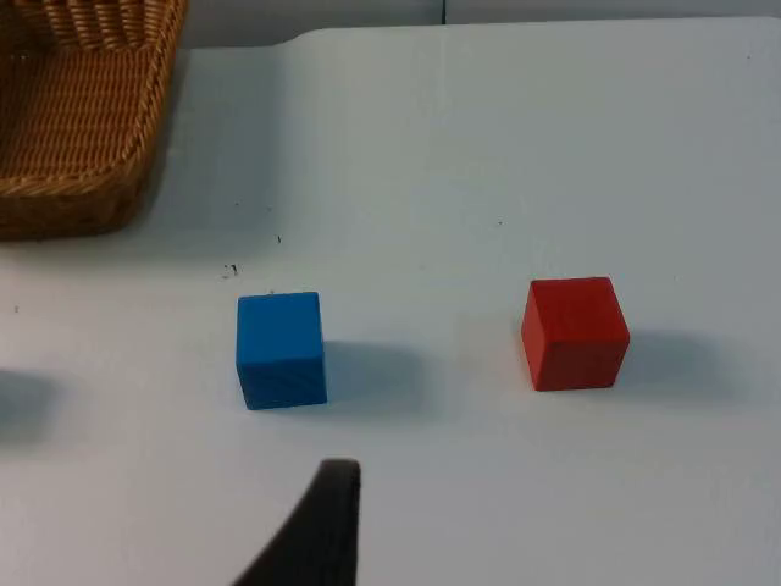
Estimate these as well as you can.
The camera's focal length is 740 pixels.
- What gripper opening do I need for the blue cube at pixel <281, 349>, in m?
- 0.049 m
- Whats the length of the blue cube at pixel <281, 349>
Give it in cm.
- 6.9 cm
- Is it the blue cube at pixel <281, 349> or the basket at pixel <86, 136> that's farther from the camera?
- the basket
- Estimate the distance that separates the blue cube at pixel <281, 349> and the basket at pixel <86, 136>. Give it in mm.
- 329 mm
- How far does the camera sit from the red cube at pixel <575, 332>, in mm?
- 425 mm
